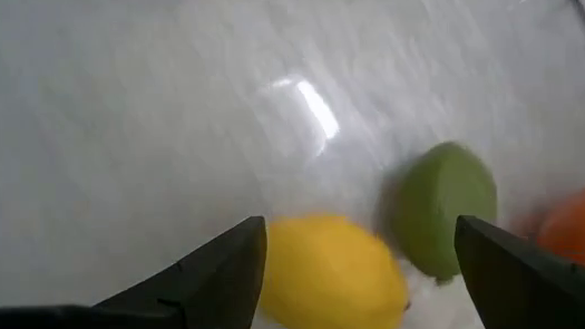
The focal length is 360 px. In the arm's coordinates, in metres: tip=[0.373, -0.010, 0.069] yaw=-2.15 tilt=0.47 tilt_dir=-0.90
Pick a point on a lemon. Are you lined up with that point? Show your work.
Lemon: at (329, 278)
Spot straight below the gripper: (336, 224)
Offset right in the picture: about -0.005 m
Offset up in the picture: about -0.020 m
Picture right, in the arm's axes = (cos(yaw), sin(yaw)) = (cos(-2.15), sin(-2.15)) = (-0.547, -0.837)
Picture up, in the arm's axes = (-sin(yaw), cos(yaw)) = (0.837, -0.547)
Move = offset right * picture right + offset up * picture up = -0.005 * (-0.547, -0.837) + (-0.020) * (0.837, -0.547) = (-0.014, 0.015) m
Target = tip + move = (0.373, -0.010) + (-0.014, 0.015) = (0.359, 0.005) m
Length of the move = sqrt((-0.014)^2 + 0.015^2) = 0.021 m
Lined up (within 0.02 m)? 0.021 >= 0.02, so no
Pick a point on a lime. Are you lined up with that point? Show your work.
Lime: at (446, 224)
Spot straight below the gripper: (336, 224)
Offset right in the picture: about 0.047 m
Offset up in the picture: about 0.000 m
Picture right, in the arm's axes = (cos(yaw), sin(yaw)) = (cos(-2.15), sin(-2.15)) = (-0.547, -0.837)
Picture up, in the arm's axes = (-sin(yaw), cos(yaw)) = (0.837, -0.547)
Move = offset right * picture right + offset up * picture up = 0.047 * (-0.547, -0.837) + 0.000 * (0.837, -0.547) = (-0.026, -0.039) m
Target = tip + move = (0.373, -0.010) + (-0.026, -0.039) = (0.347, -0.049) m
Length of the move = sqrt((-0.026)^2 + (-0.039)^2) = 0.047 m
Lined up (within 0.02 m)? 0.047 >= 0.02, so no
